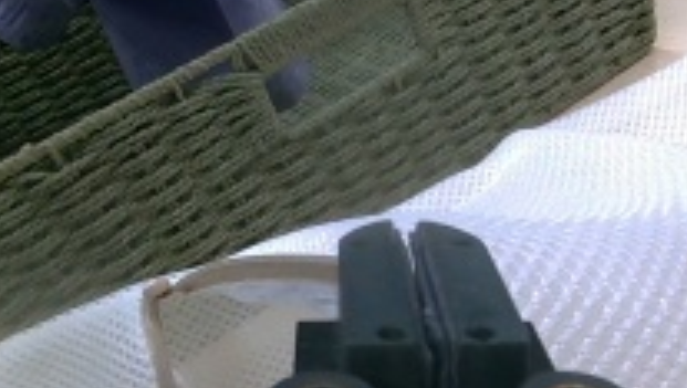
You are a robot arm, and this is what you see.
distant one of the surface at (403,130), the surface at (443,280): The surface at (403,130)
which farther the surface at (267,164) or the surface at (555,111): The surface at (555,111)
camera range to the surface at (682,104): 14.4in
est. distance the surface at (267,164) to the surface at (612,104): 7.3in
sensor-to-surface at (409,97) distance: 13.8in
